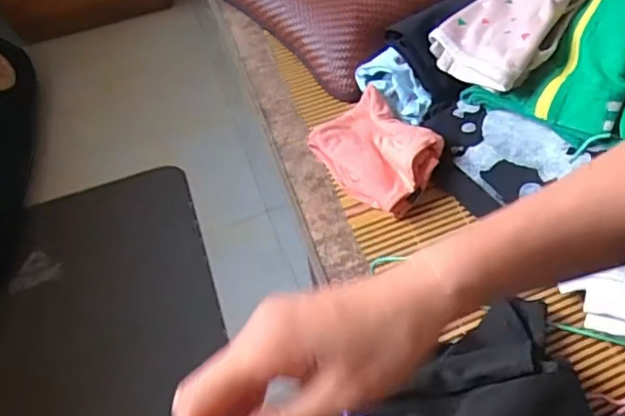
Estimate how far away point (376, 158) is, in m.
0.644
